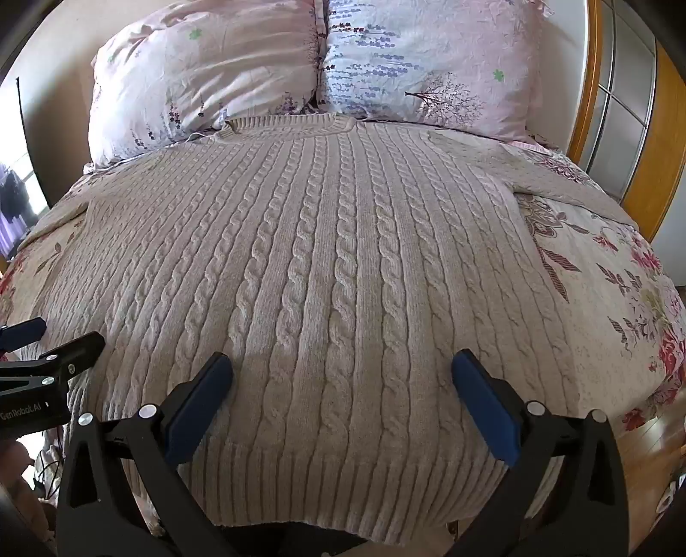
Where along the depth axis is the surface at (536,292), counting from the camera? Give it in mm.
134 mm
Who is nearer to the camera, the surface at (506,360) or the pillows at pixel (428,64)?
the surface at (506,360)
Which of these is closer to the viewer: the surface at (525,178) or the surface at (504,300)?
the surface at (504,300)
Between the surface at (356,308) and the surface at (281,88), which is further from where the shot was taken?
the surface at (281,88)
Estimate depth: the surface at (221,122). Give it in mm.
357 mm
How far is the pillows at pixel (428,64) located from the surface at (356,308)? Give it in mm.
422 mm
